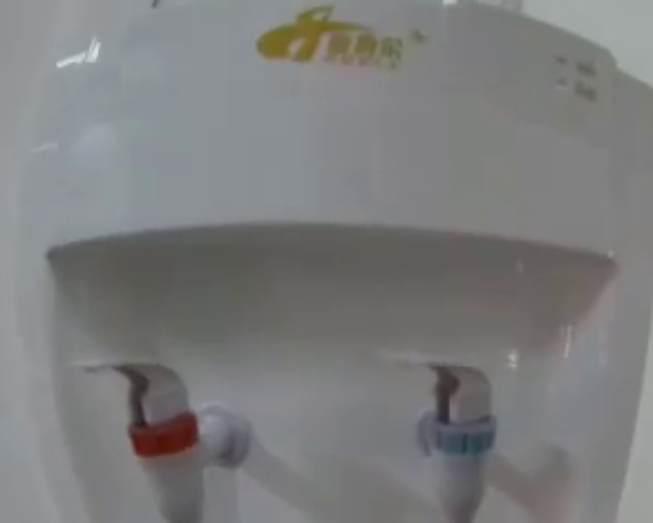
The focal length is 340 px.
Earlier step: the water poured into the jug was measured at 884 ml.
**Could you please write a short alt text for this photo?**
Close-up of the front of a white appliance with two dispensing taps.

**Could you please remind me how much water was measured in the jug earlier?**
It was 884 ml.

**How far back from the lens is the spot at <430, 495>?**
142 millimetres

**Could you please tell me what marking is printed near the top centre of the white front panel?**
There is a yellow logo with a swooping shape and some blurry characters beside it.

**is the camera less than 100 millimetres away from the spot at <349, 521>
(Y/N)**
N

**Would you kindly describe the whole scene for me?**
The photo shows the upper front of a white water dispenser, seen up close. Two taps sit beneath a curved overhang, one with a red ring on the left and one with a blue ring on the right. A yellow logo is printed near the top, and there are small markings towards the upper right.

